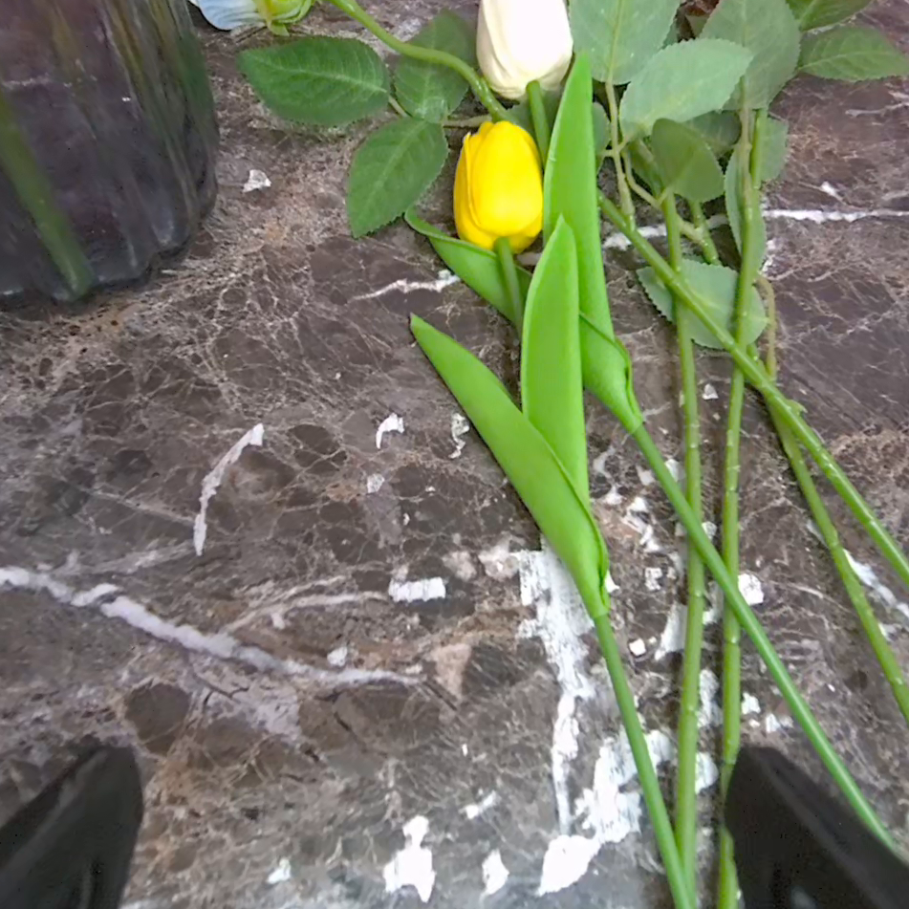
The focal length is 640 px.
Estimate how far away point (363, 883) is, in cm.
17.5
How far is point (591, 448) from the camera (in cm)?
23.4
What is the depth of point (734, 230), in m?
0.267
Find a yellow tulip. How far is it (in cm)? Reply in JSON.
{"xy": [499, 164], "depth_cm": 23.2}
